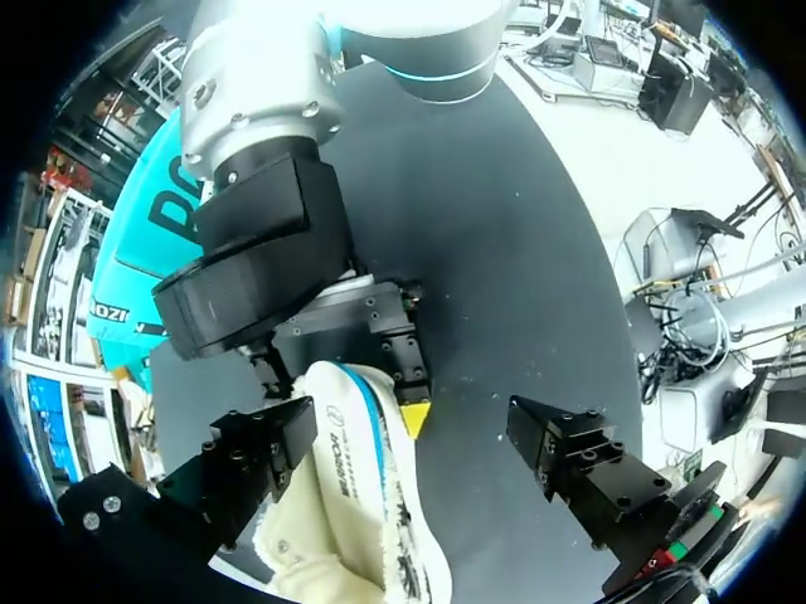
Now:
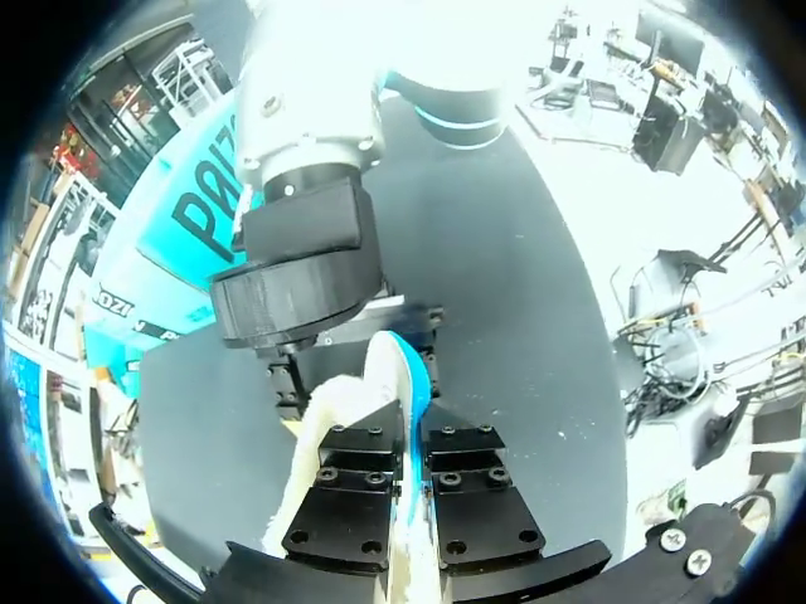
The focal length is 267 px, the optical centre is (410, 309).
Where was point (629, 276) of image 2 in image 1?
[643, 234]
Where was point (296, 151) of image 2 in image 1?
[236, 133]
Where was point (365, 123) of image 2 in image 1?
[307, 88]
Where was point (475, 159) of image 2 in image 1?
[463, 113]
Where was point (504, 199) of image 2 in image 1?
[497, 154]
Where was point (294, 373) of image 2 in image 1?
[275, 363]
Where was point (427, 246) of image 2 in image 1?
[411, 211]
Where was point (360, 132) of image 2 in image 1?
[302, 99]
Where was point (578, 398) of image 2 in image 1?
[588, 378]
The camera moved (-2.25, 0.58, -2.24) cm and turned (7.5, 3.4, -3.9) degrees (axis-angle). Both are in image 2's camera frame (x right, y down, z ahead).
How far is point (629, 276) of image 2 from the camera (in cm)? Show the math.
Same point in image 1: (643, 234)
Lens distortion: too large to triangulate
Depth ≈ 88.9 cm
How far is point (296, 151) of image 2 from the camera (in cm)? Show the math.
Same point in image 1: (236, 133)
Lens distortion: too large to triangulate
Depth ≈ 11.6 cm
